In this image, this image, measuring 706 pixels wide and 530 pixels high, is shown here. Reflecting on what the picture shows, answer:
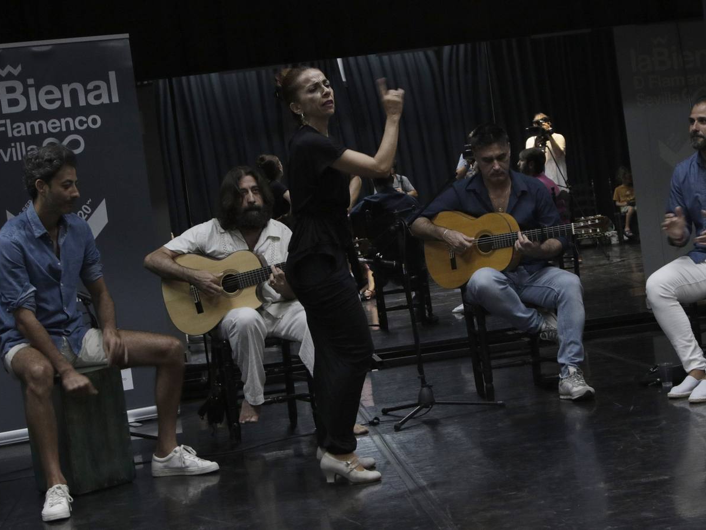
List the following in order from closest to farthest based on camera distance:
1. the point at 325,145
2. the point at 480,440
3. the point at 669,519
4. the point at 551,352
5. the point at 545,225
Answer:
the point at 669,519, the point at 325,145, the point at 480,440, the point at 545,225, the point at 551,352

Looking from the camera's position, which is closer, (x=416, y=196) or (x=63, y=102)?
(x=63, y=102)

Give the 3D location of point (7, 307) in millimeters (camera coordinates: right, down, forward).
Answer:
(-1361, 168, 3679)

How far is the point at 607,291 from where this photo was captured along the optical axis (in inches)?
257

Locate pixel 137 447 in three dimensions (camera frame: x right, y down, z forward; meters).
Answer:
(-1.07, 0.90, 4.62)

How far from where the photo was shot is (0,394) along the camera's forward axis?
16.8 feet

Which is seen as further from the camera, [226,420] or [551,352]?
[551,352]

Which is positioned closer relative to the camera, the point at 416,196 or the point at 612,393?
the point at 612,393

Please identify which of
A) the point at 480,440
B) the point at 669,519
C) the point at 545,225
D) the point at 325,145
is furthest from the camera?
the point at 545,225

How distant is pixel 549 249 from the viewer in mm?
4492

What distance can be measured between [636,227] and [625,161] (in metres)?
0.48

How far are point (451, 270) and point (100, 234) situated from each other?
6.46ft

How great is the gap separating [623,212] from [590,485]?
377cm

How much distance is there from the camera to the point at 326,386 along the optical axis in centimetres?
337

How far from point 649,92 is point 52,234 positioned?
4.32 m

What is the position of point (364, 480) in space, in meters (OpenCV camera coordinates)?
(0.04, 0.79, 3.40)

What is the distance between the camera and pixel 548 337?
460 centimetres

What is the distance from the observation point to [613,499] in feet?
9.37

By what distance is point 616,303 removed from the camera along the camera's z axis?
6.56 meters

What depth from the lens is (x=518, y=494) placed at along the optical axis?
303 centimetres

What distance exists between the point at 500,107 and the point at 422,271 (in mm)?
1281

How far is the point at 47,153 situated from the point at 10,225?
328mm

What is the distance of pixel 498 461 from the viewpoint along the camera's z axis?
3.48 meters
